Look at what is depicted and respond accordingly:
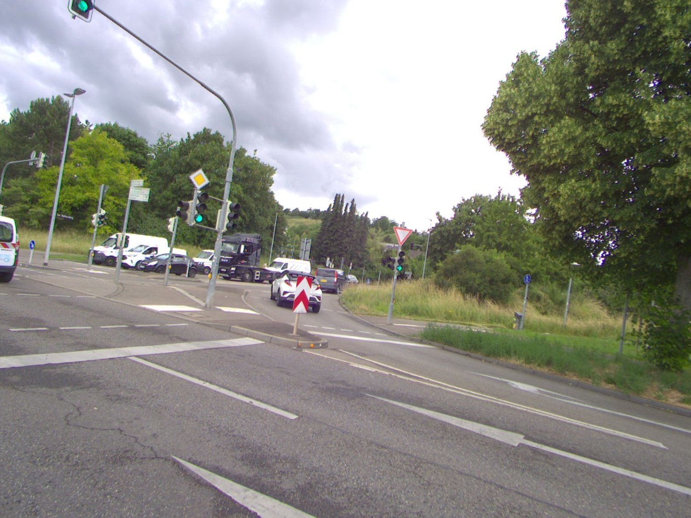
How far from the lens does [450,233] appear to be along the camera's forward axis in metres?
44.3

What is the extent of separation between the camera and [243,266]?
32.8m

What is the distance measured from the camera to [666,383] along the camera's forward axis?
31.4ft

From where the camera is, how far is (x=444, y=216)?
45772 millimetres

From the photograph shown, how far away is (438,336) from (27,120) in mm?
52481

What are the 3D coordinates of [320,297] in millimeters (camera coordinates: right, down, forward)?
(-994, 1470, 16753)

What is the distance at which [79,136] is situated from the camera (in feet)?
162

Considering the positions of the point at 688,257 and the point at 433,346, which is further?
the point at 433,346

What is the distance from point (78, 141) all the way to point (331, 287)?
34.9m

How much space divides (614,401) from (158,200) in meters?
55.1

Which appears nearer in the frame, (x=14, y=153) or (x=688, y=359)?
(x=688, y=359)

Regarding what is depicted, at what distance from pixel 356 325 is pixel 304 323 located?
354 cm

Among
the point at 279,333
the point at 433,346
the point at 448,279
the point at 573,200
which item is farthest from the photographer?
the point at 448,279

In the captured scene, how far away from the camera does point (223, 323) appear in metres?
9.69

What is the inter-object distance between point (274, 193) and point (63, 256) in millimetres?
34270

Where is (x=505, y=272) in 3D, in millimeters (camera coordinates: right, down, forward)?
(9888, 802, 26754)

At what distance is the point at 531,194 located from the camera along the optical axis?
540 inches

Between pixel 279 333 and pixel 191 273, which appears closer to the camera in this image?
pixel 279 333

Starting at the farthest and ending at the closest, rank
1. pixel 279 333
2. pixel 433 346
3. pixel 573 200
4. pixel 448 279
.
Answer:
1. pixel 448 279
2. pixel 433 346
3. pixel 573 200
4. pixel 279 333

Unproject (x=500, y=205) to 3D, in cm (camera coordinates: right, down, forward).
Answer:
(1284, -425, 3614)

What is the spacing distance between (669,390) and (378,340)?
6.66 metres

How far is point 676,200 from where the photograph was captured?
9664 mm

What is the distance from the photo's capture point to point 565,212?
9.69m
